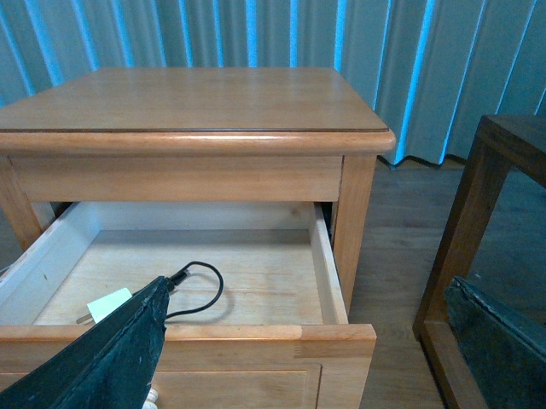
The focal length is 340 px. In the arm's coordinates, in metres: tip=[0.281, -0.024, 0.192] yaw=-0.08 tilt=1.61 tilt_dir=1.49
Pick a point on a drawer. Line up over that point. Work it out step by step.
Drawer: pixel (275, 344)
Spot straight below the gripper: below the image
Error right in the image ≈ -0.010 m
Error up in the image ≈ 0.100 m
Image right, in the arm's axes = (cos(yaw), sin(yaw)) = (cos(-0.08), sin(-0.08)) = (0.997, -0.080)
Image up, in the arm's axes = (-sin(yaw), cos(yaw)) = (0.080, 0.997)
Move = error right · image right + error up · image up = -0.010 · (0.997, -0.080) + 0.100 · (0.080, 0.997) = (-0.002, 0.101) m
New position = tip + move = (0.281, -0.024) + (-0.002, 0.101) = (0.279, 0.077) m
Distance to move = √((-0.002)² + 0.101²) = 0.101 m
Lined up before the move (within 0.02 m)? 0.101 ≥ 0.02, so no
